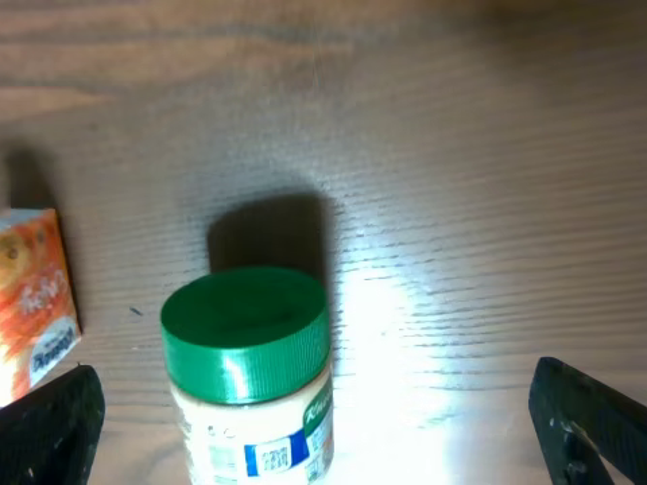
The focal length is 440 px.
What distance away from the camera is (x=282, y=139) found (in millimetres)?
182

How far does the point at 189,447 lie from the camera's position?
6.26 inches

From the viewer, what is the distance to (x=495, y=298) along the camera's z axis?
0.200 metres

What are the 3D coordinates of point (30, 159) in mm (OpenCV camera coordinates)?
(-134, -38, 194)

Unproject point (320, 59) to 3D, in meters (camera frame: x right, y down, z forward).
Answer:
(-0.001, -0.071, 0.169)

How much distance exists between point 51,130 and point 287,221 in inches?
4.42

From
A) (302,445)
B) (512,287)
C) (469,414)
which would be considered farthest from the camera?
(469,414)

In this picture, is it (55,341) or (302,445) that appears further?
(55,341)

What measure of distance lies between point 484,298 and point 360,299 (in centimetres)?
5.6

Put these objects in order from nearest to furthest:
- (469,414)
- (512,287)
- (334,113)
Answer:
(334,113), (512,287), (469,414)

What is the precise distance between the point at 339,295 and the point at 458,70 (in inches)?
4.25

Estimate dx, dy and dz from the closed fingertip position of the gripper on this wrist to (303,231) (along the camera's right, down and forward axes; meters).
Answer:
(-0.005, -0.040, 0.101)

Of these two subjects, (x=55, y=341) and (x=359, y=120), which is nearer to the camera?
(x=359, y=120)

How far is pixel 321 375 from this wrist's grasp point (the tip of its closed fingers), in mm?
66

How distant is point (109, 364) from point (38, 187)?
100 millimetres

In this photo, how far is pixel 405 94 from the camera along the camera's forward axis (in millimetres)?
172

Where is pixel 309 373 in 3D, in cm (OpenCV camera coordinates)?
(-0.5, 4.6, 15.3)

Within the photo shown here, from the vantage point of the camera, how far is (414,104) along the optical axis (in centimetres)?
17.3

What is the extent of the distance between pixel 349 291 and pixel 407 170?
0.203 feet

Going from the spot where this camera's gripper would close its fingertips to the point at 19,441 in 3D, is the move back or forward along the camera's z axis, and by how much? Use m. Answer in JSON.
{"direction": "back", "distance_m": 0.027}

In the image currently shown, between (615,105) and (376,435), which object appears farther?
(376,435)

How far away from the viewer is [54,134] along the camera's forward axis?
189mm

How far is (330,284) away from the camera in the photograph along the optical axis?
0.672 feet

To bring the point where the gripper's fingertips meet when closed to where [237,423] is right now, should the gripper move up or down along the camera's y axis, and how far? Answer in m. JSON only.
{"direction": "down", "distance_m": 0.026}

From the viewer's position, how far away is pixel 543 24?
0.523 ft

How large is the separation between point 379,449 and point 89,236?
187 mm

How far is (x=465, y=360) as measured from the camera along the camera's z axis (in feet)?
0.700
